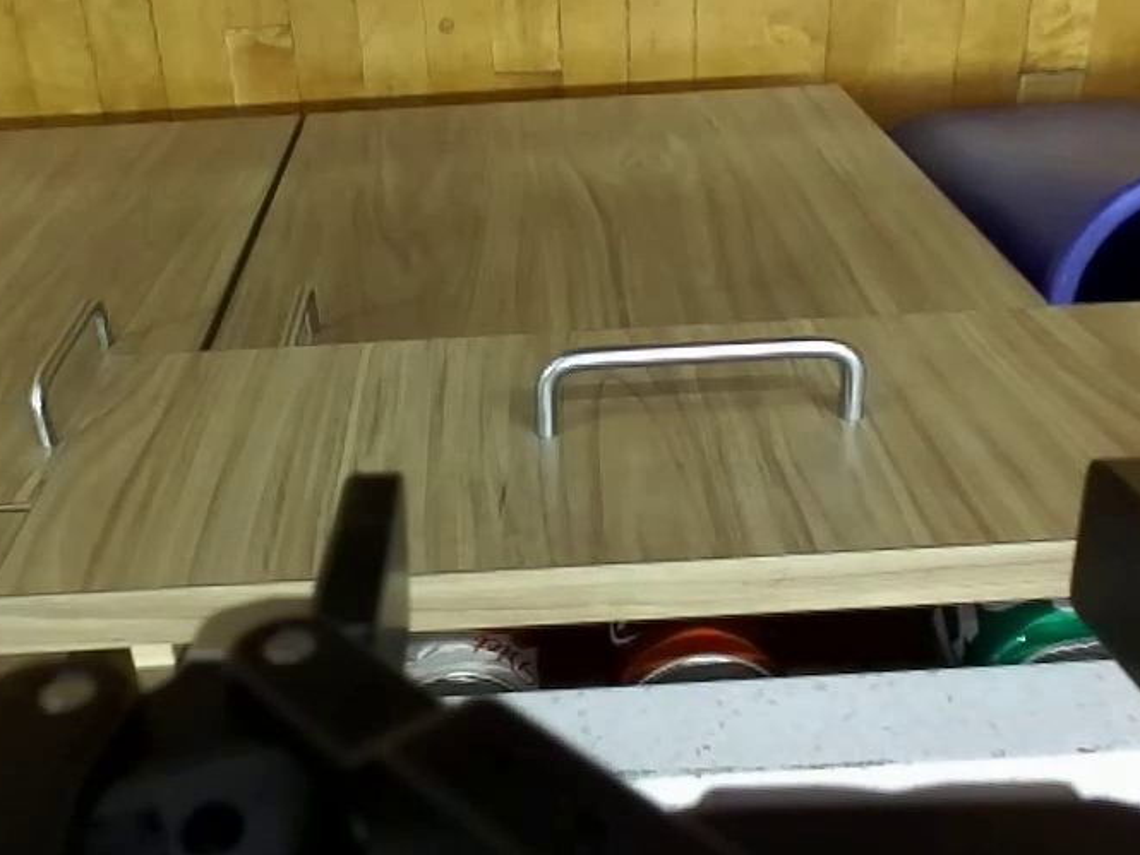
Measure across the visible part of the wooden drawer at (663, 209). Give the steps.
True size ≈ 42.2 cm
Endpoints: (261, 230), (942, 196)
Size in pixels = √((942 - 261)² + (230 - 196)²) = 682 px
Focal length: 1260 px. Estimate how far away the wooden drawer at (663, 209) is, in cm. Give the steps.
Distance = focal length · true size / size in pixels = 1260 · 42.2 / 682 = 78.0 cm
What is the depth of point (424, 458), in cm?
40.1
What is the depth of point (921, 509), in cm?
36.1
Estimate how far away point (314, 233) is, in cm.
77.5
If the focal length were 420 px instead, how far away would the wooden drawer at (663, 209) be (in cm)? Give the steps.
Distance = focal length · true size / size in pixels = 420 · 42.2 / 682 = 26.0 cm
